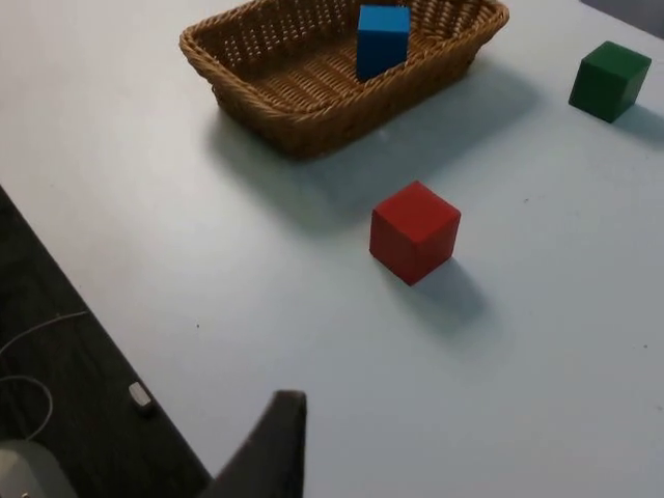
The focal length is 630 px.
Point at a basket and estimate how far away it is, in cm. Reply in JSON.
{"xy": [301, 114], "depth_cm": 52.3}
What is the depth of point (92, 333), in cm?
146.4
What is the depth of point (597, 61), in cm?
61.1
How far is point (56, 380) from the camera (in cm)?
138.8
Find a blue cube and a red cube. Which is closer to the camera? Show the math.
Blue cube: at (382, 39), depth ≈ 62.5 cm
Red cube: at (415, 230), depth ≈ 46.7 cm
Depths: 46.7 < 62.5
Closer: red cube
